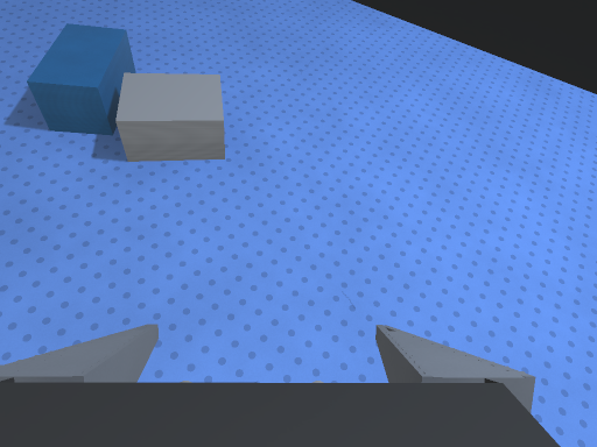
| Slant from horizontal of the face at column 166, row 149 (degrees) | 90 |
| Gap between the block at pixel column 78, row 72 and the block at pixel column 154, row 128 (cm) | 1.0 |
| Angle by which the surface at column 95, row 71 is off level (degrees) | 0 |
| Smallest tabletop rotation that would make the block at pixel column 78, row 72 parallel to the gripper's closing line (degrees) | 88 |
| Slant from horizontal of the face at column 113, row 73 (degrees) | 90 |
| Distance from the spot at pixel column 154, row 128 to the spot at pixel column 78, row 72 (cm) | 7.2 |
